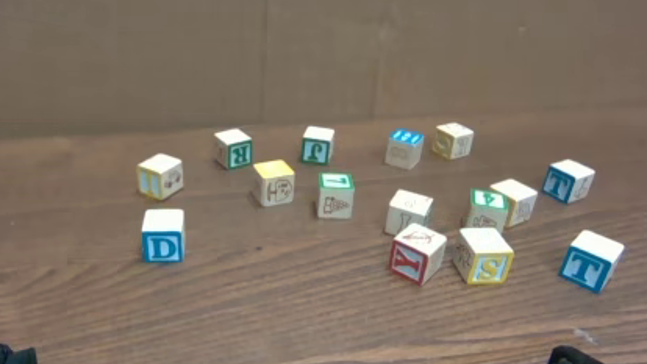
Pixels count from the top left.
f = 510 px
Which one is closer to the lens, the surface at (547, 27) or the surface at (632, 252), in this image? The surface at (632, 252).
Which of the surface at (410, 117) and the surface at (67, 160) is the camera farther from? The surface at (410, 117).
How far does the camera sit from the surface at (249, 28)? 577 millimeters.
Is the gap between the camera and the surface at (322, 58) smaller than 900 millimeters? Yep.
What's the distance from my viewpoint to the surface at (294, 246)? 415 millimeters.
